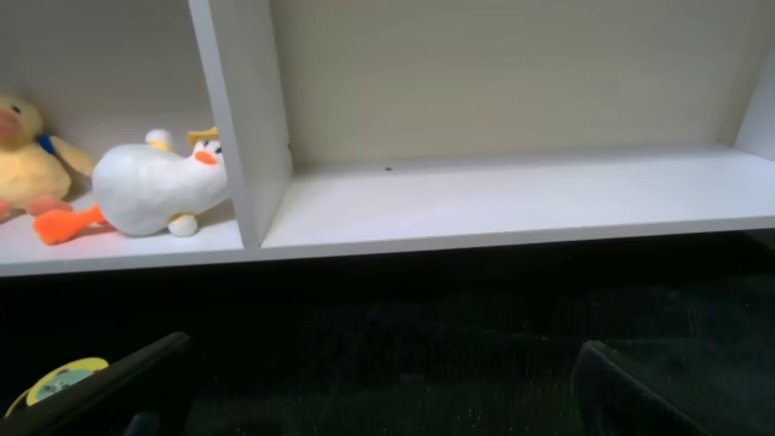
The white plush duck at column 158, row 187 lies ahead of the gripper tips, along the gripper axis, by 8.4 inches.
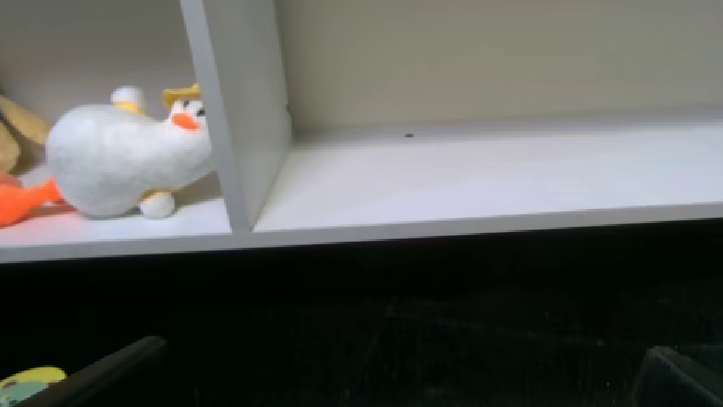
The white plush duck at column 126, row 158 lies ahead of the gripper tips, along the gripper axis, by 8.4 inches.
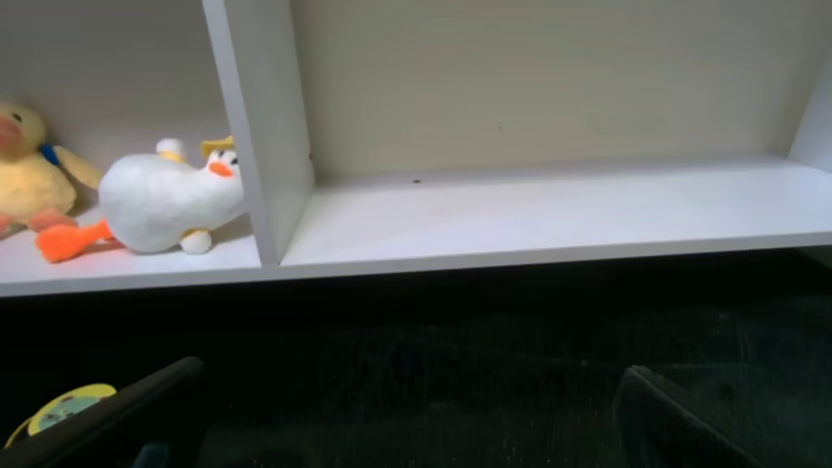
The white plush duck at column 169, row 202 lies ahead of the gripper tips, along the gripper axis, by 8.4 inches.
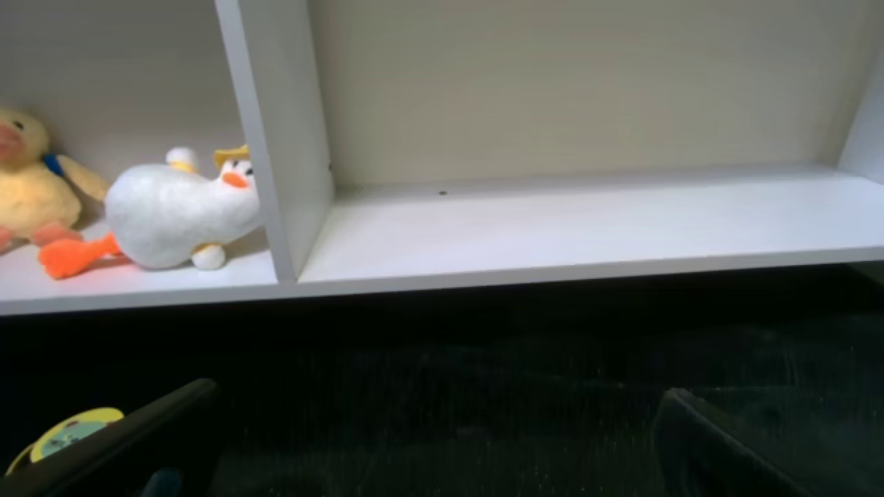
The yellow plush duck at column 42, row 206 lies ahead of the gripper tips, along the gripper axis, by 10.8 inches.
